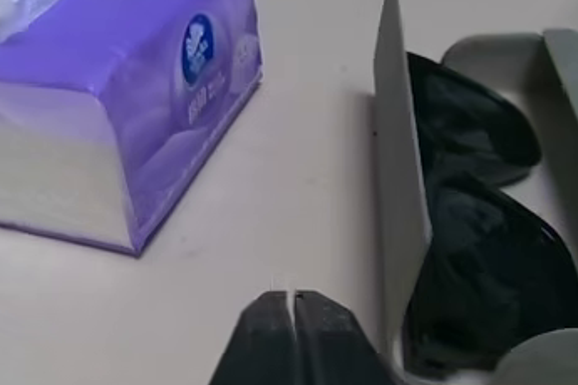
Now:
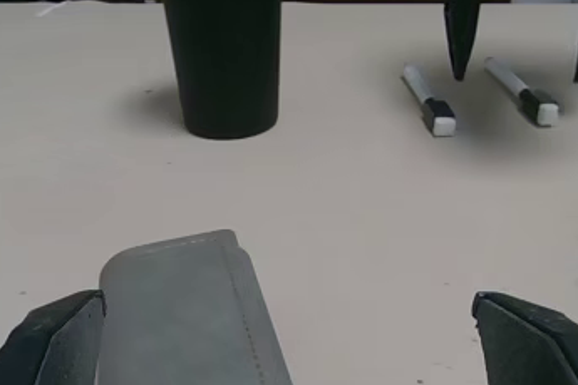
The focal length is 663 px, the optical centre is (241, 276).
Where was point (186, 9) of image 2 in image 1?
out of view
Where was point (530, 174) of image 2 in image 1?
out of view
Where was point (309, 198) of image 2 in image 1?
out of view
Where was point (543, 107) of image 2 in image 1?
out of view
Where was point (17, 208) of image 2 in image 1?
out of view
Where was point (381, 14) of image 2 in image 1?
out of view
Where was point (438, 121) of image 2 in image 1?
out of view
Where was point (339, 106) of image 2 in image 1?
out of view
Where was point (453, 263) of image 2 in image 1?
out of view
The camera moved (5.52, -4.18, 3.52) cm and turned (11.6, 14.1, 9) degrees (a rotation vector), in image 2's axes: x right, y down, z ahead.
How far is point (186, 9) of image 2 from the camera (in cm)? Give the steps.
Same point in image 1: out of view, so can't triangulate
Estimated depth ≈ 39.0 cm
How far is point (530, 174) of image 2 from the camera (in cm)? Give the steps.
Same point in image 1: out of view, so can't triangulate
Estimated depth ≈ 36.0 cm
